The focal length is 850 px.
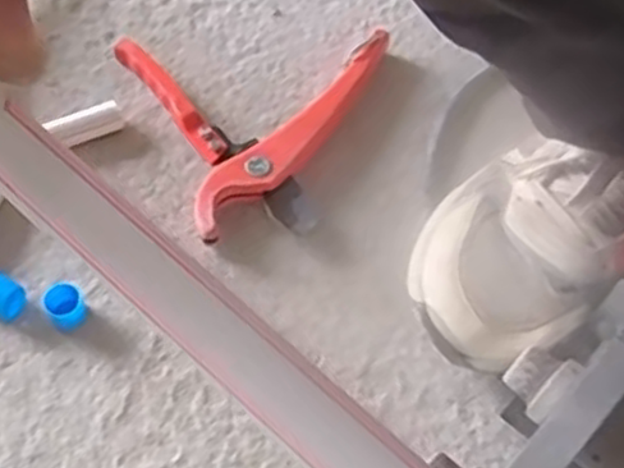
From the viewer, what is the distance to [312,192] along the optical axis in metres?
0.57

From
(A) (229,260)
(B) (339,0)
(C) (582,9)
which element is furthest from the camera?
(B) (339,0)

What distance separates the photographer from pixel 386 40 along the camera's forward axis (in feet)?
2.08

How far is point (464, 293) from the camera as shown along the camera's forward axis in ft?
1.60

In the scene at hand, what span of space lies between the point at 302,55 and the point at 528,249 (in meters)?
0.24

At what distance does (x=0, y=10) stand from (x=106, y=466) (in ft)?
1.05

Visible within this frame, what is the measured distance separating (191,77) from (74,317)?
0.692ft

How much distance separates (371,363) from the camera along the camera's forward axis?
51.3 centimetres

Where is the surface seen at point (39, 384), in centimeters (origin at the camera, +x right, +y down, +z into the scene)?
(-16.2, 8.9, 49.1)

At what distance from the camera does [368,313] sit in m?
0.53

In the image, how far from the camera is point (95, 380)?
496mm

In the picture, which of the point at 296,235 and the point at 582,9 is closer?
the point at 582,9

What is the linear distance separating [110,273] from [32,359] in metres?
0.32

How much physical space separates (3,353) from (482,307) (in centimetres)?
28.2

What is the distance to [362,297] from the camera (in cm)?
53.7

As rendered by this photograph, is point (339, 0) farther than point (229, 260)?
Yes

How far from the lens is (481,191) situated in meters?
0.53

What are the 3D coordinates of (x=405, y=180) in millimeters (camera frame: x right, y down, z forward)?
(62, -36, 588)

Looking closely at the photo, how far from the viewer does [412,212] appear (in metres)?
0.57

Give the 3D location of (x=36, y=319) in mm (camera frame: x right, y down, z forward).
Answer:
(-170, 52, 509)

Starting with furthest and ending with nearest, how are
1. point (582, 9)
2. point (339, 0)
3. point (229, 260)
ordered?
point (339, 0)
point (229, 260)
point (582, 9)

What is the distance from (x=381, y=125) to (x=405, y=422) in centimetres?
21.6
